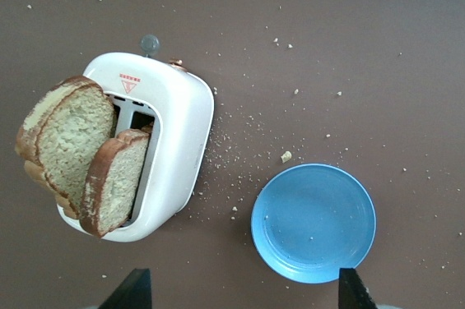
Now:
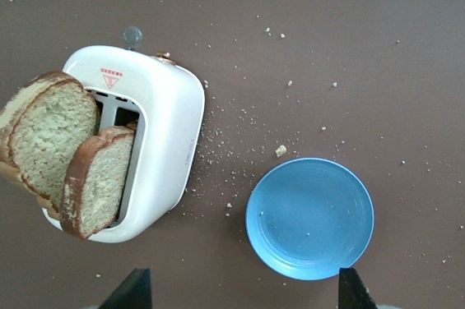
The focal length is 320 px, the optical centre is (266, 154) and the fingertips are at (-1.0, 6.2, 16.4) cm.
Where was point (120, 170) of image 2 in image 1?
[135, 171]
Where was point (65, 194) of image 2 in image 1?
[86, 192]
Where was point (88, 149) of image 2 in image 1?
[109, 150]
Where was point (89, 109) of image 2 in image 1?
[107, 112]
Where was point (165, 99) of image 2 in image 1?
[179, 105]
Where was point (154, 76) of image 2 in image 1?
[169, 82]
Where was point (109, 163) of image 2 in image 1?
[126, 164]
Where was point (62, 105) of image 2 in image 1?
[83, 108]
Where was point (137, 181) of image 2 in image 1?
[151, 182]
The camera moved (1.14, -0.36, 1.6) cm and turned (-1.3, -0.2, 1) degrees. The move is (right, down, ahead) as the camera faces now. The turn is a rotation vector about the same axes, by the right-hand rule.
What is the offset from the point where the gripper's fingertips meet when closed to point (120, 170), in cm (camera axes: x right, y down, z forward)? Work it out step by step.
In image 1: (135, 171)
Lens distortion: small
With the camera's turn undone = (135, 171) rotated by (1.3, 0.2, -1) degrees = (137, 166)
Disparity in x = 137 - 120 = 17 px
Pixels from centre = 137 - 266 = -129 px
Depth = (focal length × move right - pixels from centre × move ahead) / disparity = (320 × 1.14 - (-129) × 1.6) / 17 = (364.8 - (-206.4)) / 17 = 571.2 / 17 = 33.6 cm
Right of the camera = (x - centre x) × depth / focal length = (120 - 266) × 33.6 / 320 = -15.3 cm
Down from the camera = (y - centre y) × depth / focal length = (170 - 154) × 33.6 / 320 = 1.7 cm
Offset = (right, down, depth) - fingertips = (-15.3, 1.7, 33.6) - (-1.0, 6.2, 16.4) = (-14.3, -4.5, 17.2) cm
Between the fingers? no
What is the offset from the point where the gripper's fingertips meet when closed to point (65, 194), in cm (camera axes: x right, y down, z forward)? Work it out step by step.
In image 1: (86, 192)
Lens distortion: small
With the camera's turn undone = (86, 192) rotated by (1.3, 0.2, -1) degrees = (89, 188)
Disparity in x = 89 - 65 = 24 px
Pixels from centre = 89 - 266 = -177 px
Depth = (focal length × move right - pixels from centre × move ahead) / disparity = (320 × 1.14 - (-177) × 1.6) / 24 = (364.8 - (-283.2)) / 24 = 648 / 24 = 27.0 cm
Right of the camera ≈ -17.2 cm
Down from the camera ≈ 3.4 cm
Offset = (right, down, depth) - fingertips = (-17.2, 3.4, 27.0) - (-1.0, 6.2, 16.4) = (-16.2, -2.8, 10.6) cm
Between the fingers? no
